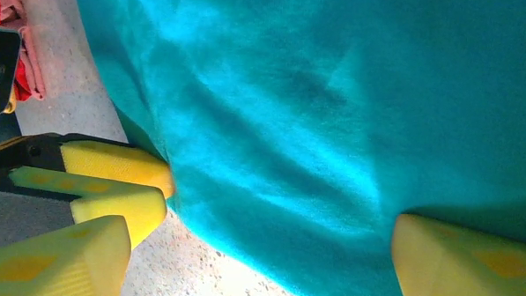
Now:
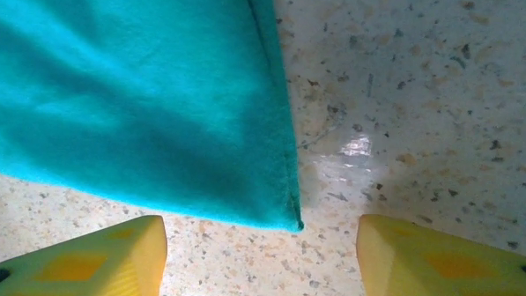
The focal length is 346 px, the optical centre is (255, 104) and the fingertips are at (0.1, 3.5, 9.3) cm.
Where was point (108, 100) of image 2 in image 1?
[344, 209]
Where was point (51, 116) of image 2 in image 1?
[270, 207]
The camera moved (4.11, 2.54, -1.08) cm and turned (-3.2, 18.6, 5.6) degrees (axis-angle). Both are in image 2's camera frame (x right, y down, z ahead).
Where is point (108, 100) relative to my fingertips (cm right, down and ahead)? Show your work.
Same point in image 1: (344, 209)
Lens distortion: small
Without the rotation = (344, 209) rotated by (3.2, -18.6, -5.6) degrees = (238, 182)
Parallax in x = 238 − 108 = 130 px
Pixels from centre = 238 − 255 = -17 px
Depth = (focal length × move right − pixels from centre × move ahead) ÷ parallax = (346 × 4.11 − (-17) × (-1.08)) ÷ 130 = (1422.06 − 18.36) ÷ 130 = 1403.7 ÷ 130 = 10.8 cm
Right of the camera = (x − centre x) × depth ÷ focal length = (108 − 255) × 10.8 ÷ 346 = -4.6 cm
Down from the camera = (y − centre y) × depth ÷ focal length = (100 − 104) × 10.8 ÷ 346 = -0.1 cm
From the fingertips = (right, down, depth) − fingertips = (-4.6, -0.1, 10.8) − (0.1, 3.5, 9.3) = (-4.7, -3.6, 1.5) cm
Between the fingers? no
